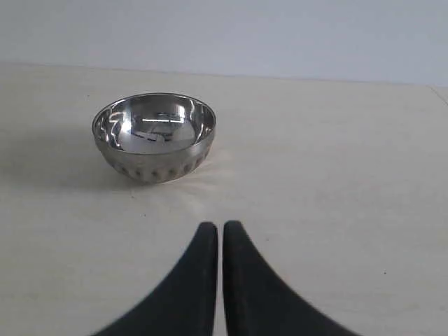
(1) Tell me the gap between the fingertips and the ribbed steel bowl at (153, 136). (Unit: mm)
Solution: 329 millimetres.
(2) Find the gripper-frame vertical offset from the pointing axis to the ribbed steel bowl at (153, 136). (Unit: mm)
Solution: Down 59 millimetres.
